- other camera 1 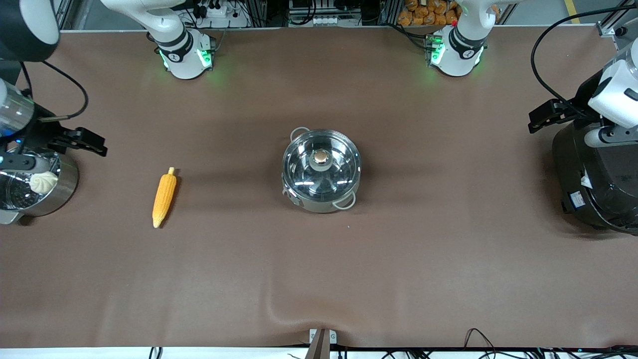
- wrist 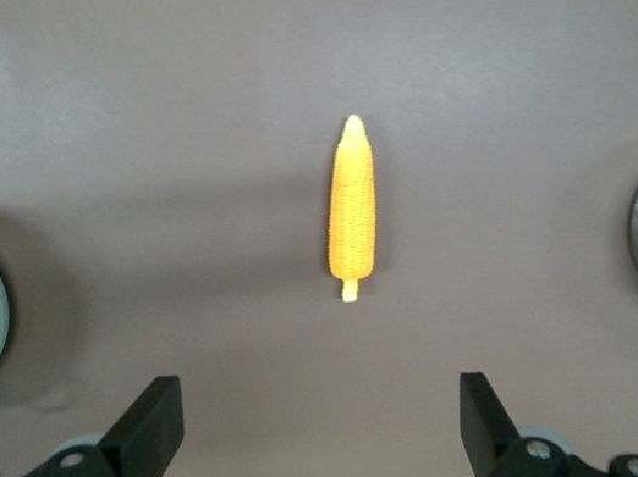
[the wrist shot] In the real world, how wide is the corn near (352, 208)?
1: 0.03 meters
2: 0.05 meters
2
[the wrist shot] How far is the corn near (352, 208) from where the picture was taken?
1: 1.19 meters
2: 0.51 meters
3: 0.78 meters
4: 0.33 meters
2
